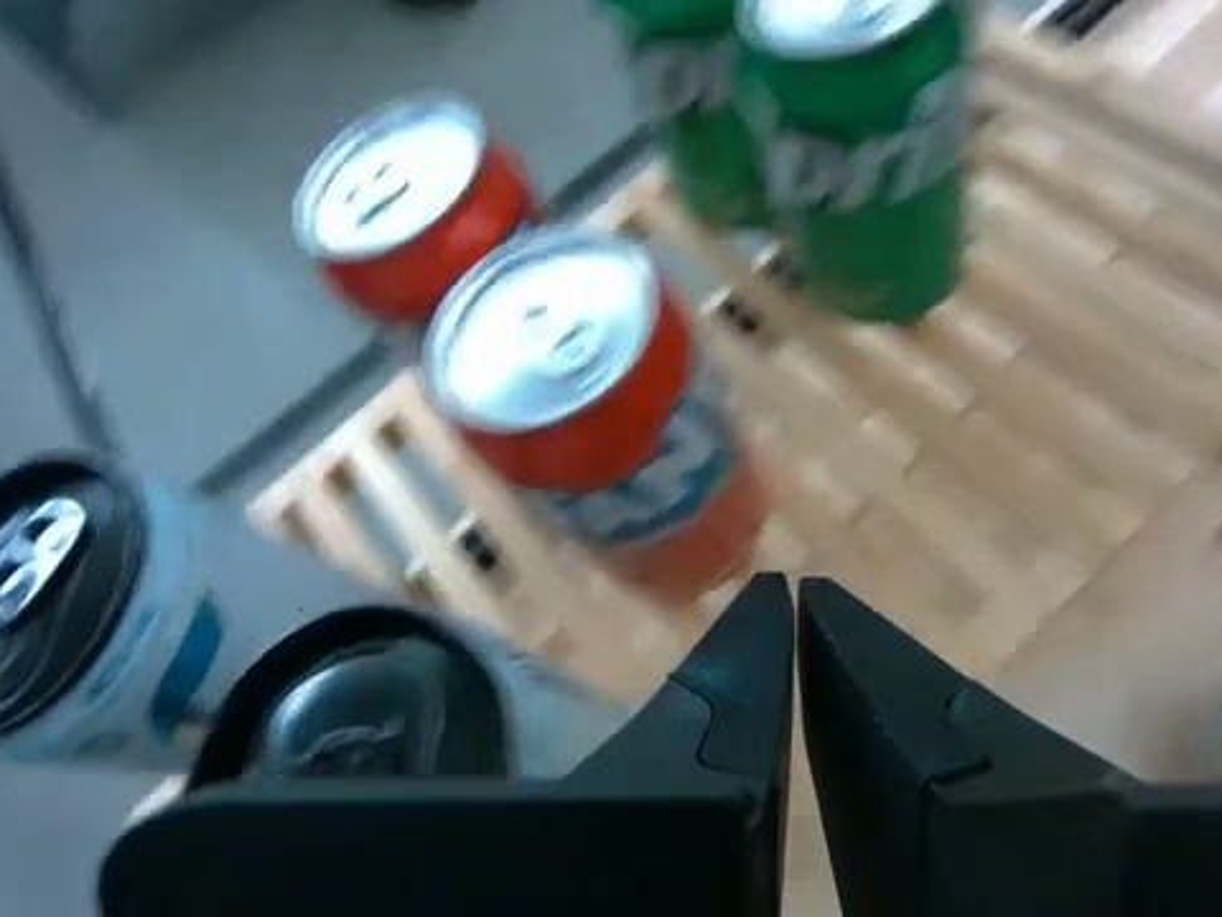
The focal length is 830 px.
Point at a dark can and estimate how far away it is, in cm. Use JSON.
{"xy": [357, 727], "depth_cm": 12.0}
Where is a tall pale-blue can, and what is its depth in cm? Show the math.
Pixel: (36, 612)
Edges: (69, 763), (175, 490)
Size in the image = √((175 − 69)² + (763 − 490)²) = 293 px
Real size ≈ 5.1 cm
Distance from the camera = focal length × real size / size in the image = 830 × 5.1 / 293 = 14.4 cm
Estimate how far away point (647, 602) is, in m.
0.277
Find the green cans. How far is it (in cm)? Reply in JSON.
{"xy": [851, 128], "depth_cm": 21.6}
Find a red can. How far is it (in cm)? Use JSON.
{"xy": [579, 393], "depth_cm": 17.8}
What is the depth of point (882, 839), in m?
0.069
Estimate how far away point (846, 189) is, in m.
0.236
